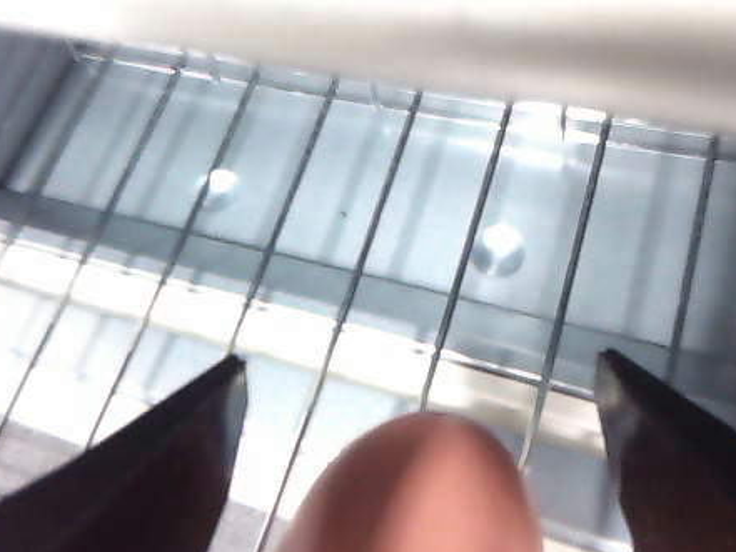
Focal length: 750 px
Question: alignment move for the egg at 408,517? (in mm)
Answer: left by 3 mm, down by 25 mm

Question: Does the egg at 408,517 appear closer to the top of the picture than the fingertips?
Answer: no

